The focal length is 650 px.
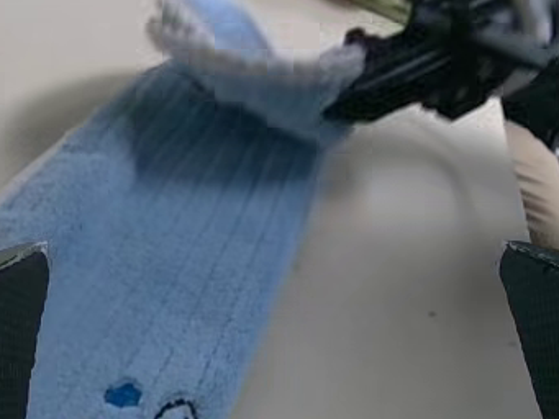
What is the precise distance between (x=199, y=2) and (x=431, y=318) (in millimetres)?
175

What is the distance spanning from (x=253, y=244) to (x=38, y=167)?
93 millimetres

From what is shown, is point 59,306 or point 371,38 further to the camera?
point 371,38

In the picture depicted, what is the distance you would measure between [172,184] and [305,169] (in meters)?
0.077

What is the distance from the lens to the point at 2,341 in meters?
0.080

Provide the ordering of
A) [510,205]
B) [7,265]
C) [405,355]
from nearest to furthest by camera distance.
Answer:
[7,265] < [405,355] < [510,205]

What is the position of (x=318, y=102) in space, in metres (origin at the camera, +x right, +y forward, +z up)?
(0.017, 0.297, 0.049)

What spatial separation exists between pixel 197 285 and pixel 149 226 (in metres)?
0.033

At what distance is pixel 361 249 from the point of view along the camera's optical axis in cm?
30.7

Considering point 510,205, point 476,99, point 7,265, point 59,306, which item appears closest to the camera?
point 7,265

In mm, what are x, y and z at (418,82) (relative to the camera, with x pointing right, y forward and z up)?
(63, 304, 59)

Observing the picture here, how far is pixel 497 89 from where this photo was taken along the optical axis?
0.321 metres

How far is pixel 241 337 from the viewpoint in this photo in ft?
0.733

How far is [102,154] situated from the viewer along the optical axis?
0.873 feet

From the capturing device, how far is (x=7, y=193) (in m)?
0.238

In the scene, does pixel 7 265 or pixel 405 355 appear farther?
pixel 405 355

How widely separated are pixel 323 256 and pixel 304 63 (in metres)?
0.086

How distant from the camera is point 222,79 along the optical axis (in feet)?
0.923

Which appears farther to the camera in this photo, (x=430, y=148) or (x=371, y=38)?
(x=430, y=148)

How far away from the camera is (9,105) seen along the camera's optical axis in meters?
0.298

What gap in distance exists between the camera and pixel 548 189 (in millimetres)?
949

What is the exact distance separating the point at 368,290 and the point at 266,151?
8.5 centimetres

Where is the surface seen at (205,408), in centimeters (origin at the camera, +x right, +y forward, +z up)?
(-2.3, 19.5, -6.1)
